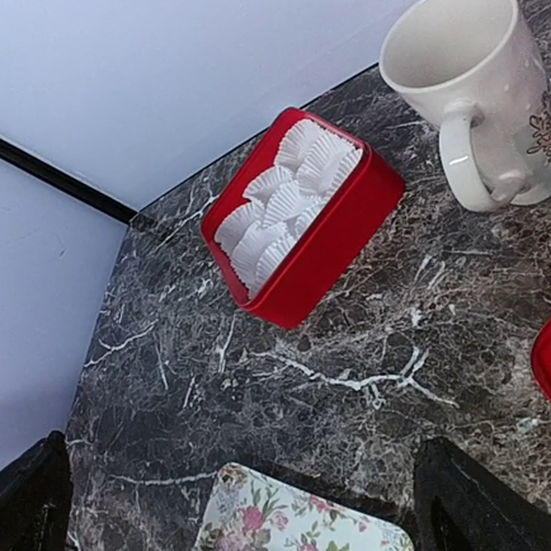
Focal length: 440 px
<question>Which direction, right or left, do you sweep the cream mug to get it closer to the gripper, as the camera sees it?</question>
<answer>left</answer>
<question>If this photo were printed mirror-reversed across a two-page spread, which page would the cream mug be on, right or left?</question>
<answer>left</answer>
